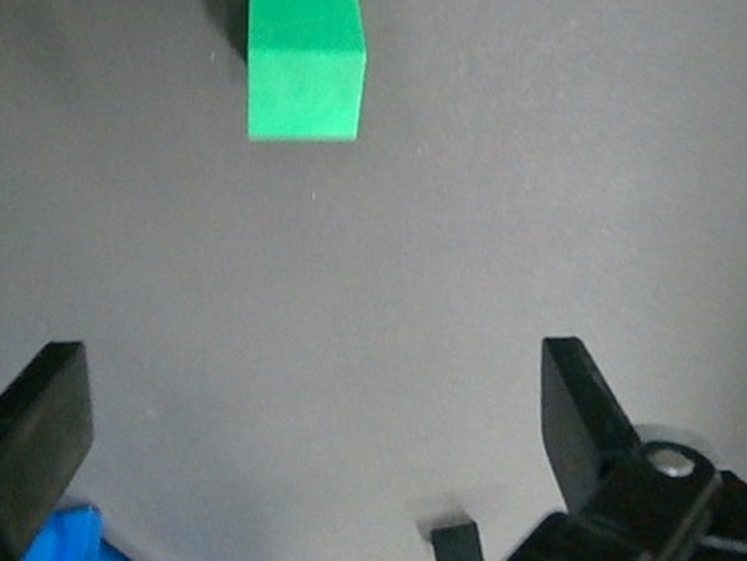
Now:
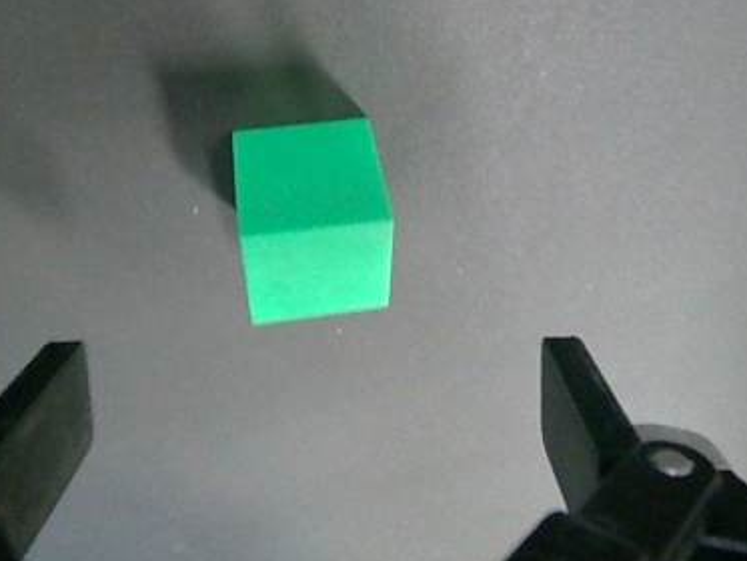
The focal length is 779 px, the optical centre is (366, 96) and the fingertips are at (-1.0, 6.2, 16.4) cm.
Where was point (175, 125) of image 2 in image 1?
out of view
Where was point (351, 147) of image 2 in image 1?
[340, 7]
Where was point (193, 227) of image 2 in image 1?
[208, 71]
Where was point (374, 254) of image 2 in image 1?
[348, 86]
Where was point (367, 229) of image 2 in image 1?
[345, 59]
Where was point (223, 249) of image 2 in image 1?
[229, 93]
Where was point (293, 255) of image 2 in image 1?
[286, 74]
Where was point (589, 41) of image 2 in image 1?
out of view
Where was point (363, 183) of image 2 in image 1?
[347, 29]
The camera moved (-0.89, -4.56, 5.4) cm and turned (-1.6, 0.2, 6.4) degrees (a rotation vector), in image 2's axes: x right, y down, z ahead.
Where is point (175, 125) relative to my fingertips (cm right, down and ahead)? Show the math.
In image 1: out of view, so can't triangulate
Estimated depth ≈ 18.8 cm
Right of the camera = (x - centre x) * depth / focal length = (175 - 366) * 18.8 / 779 = -4.6 cm
Down from the camera = (y - centre y) * depth / focal length = (125 - 96) * 18.8 / 779 = 0.7 cm
From the fingertips = (right, down, depth) - fingertips = (-4.6, 0.7, 18.8) - (-1.0, 6.2, 16.4) = (-3.6, -5.5, 2.4) cm
Would the fingertips close on that exact spot? no
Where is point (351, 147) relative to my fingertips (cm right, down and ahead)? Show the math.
In image 1: (340, 7)
Lens distortion: small
Without the rotation = (340, 7) rotated by (1.6, -0.2, -6.4) degrees = (326, -11)
Shift in y = -11 - 147 = -158 px
Pixels from centre = -11 - 96 = -107 px
Depth = (focal length * move down - pixels from centre * move ahead) / shift = (779 * (-4.56) - (-107) * 5.4) / (-158) = (-3552.24 - (-577.8)) / (-158) = -2974.44 / (-158) = 18.8 cm
Right of the camera = (x - centre x) * depth / focal length = (351 - 366) * 18.8 / 779 = -0.4 cm
Down from the camera = (y - centre y) * depth / focal length = (147 - 96) * 18.8 / 779 = 1.2 cm
From the fingertips = (right, down, depth) - fingertips = (-0.4, 1.2, 18.8) - (-1.0, 6.2, 16.4) = (0.6, -5.0, 2.4) cm
Would the fingertips close on that exact spot? no
